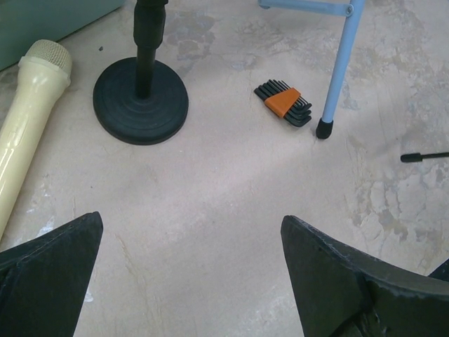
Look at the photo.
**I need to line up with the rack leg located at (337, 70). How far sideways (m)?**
0.156 m right

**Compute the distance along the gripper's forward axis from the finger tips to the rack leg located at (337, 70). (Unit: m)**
0.230 m

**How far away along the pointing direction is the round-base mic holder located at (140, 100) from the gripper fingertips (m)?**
0.204 m

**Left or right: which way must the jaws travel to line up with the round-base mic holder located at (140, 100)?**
left

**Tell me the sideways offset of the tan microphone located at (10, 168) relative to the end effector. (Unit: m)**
0.174 m left

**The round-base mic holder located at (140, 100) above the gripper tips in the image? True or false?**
true

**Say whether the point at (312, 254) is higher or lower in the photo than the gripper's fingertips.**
lower

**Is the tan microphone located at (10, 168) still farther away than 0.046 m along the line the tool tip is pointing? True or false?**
true

